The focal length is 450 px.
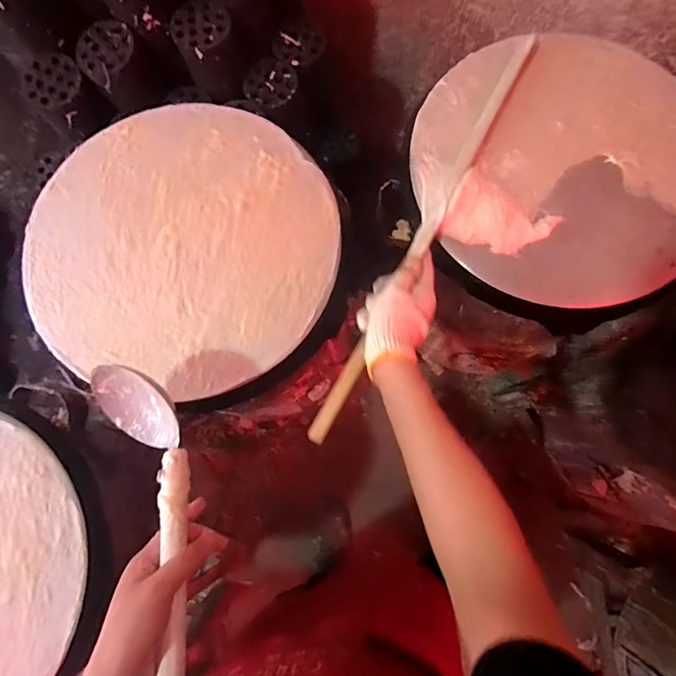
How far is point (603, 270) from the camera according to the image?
53.4 cm

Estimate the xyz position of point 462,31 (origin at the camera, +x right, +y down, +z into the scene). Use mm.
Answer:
(283, -690, 1024)

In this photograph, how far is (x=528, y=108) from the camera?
564mm

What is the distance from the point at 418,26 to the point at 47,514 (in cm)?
118.3

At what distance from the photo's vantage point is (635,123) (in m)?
0.556

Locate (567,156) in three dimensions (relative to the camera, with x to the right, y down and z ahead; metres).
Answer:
(0.284, -0.223, 0.550)

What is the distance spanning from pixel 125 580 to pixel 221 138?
0.501 meters

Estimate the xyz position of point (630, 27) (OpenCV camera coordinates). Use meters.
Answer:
(0.580, -0.612, 0.887)

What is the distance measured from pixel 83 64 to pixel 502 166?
67.9 cm

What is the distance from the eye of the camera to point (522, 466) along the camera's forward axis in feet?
4.688

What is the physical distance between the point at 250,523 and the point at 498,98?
118.5 centimetres

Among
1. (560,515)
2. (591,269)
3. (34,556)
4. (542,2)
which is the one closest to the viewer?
(34,556)

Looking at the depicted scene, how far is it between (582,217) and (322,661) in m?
0.570

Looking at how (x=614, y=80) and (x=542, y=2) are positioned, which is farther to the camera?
(x=542, y=2)

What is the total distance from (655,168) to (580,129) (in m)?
0.102

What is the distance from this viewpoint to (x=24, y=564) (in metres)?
0.476

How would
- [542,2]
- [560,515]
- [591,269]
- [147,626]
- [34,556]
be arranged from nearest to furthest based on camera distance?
[147,626]
[34,556]
[591,269]
[542,2]
[560,515]

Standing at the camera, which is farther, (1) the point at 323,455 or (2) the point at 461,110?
(1) the point at 323,455

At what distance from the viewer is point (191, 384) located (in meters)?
0.505

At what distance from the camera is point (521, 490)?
1402 millimetres

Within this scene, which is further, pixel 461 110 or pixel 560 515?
pixel 560 515

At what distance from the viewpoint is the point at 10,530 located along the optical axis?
19.03 inches

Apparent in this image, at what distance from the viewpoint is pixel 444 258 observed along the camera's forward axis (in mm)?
545
